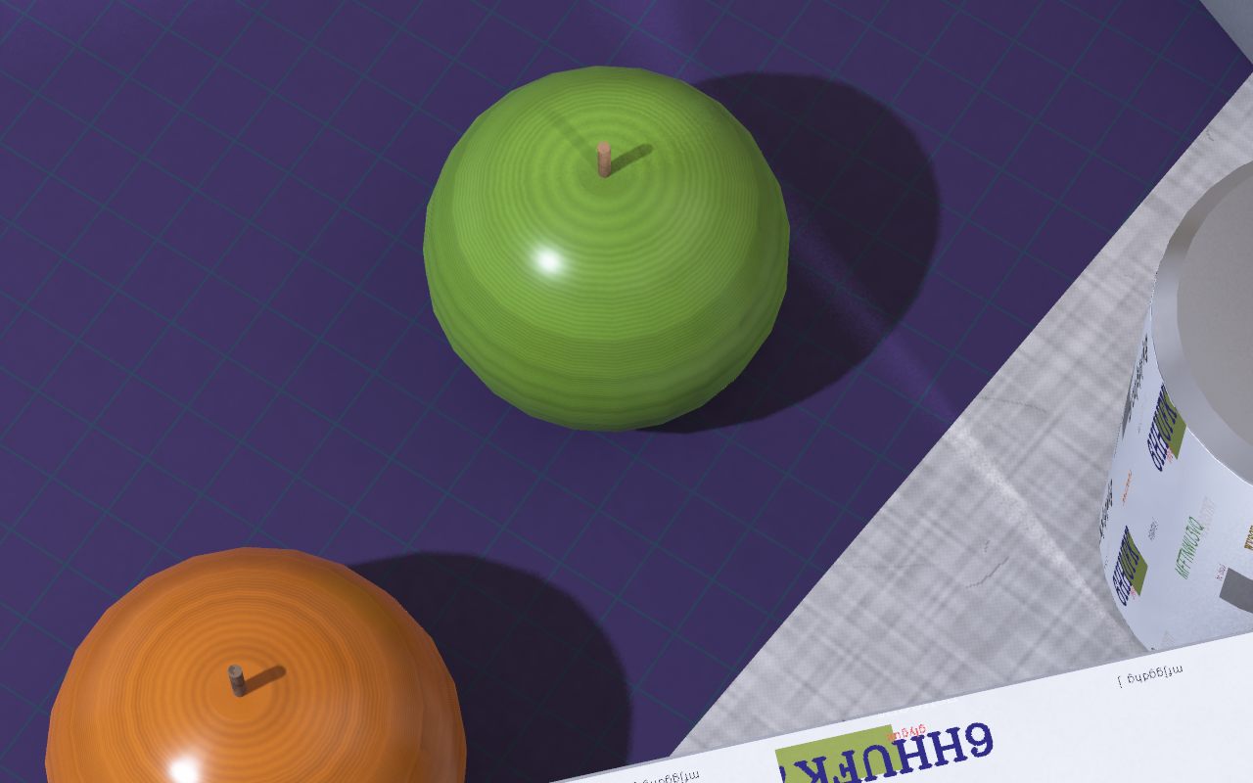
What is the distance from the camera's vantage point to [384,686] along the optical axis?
787mm

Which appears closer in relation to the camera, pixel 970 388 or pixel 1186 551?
pixel 1186 551

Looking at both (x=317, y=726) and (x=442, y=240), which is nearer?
(x=317, y=726)

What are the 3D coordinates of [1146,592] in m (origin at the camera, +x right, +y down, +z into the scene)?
(0.100, 0.039, 0.833)

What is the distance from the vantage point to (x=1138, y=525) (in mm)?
817

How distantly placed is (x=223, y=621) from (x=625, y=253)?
106 mm

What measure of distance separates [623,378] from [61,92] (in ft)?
0.505

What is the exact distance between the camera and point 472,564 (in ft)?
2.843

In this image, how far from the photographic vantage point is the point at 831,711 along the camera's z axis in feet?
2.798

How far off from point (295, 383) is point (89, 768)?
0.405 ft

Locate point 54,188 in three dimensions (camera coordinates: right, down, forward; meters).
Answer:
(-0.119, -0.042, 0.902)

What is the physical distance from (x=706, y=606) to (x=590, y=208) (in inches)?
3.50

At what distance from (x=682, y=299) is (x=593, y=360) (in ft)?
0.068

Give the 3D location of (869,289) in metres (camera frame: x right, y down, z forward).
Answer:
(0.050, -0.021, 0.891)

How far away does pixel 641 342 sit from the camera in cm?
82.8

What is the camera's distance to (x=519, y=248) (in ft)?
2.712

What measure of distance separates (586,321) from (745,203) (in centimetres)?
3.9

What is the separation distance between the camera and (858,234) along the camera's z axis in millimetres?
896

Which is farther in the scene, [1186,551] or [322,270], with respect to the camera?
[322,270]

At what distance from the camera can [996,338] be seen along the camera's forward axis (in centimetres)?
88.6

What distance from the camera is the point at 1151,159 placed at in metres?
0.902
